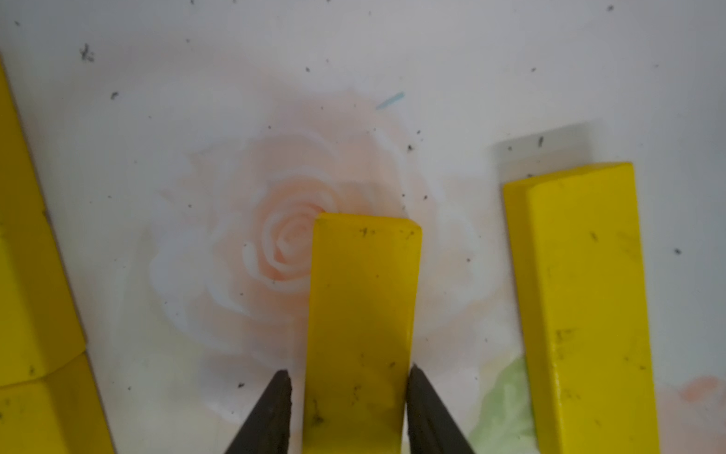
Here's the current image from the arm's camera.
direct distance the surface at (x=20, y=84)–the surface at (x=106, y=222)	4.6 centimetres
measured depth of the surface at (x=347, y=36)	8.9 centimetres
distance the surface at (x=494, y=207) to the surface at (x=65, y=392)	14.2 centimetres
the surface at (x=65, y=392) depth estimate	9.5 centimetres
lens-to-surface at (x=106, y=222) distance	9.7 centimetres
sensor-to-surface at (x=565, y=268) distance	9.1 centimetres
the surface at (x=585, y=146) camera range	9.5 centimetres
